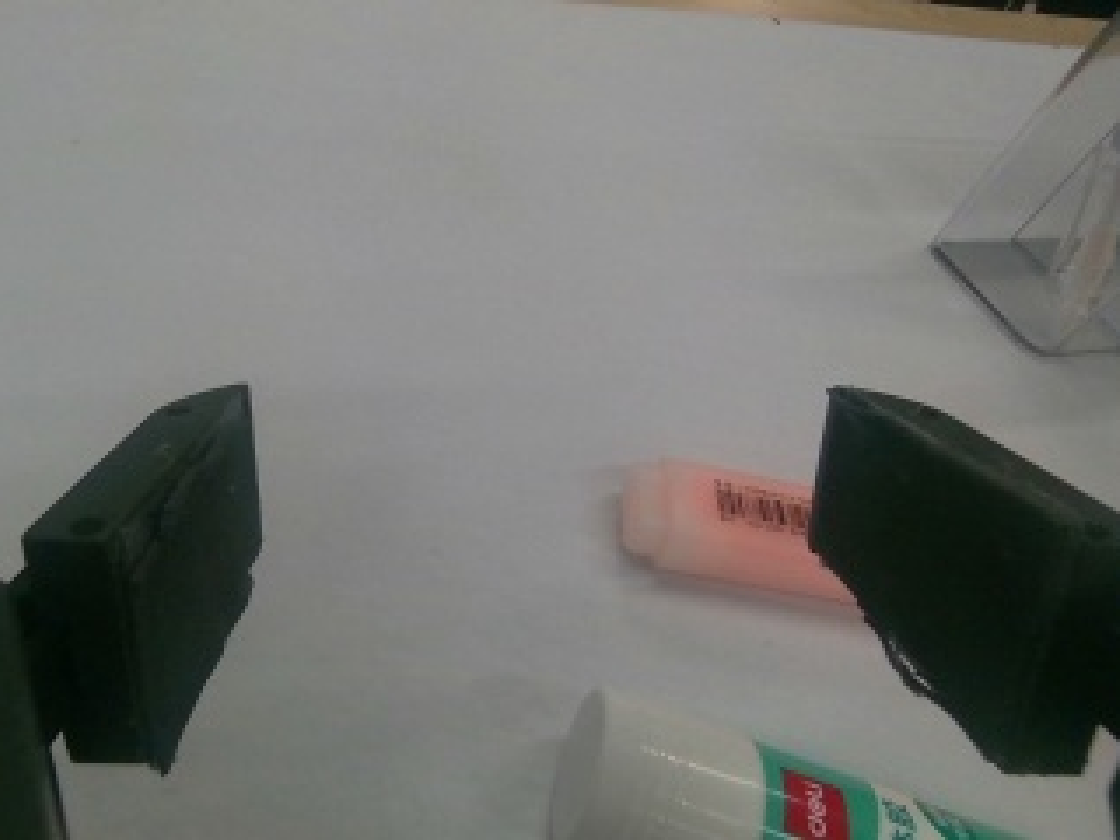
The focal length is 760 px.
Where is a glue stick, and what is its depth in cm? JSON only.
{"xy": [712, 519], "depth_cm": 16.1}
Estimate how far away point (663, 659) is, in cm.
15.5
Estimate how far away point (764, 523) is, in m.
0.163
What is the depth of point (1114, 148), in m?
0.220
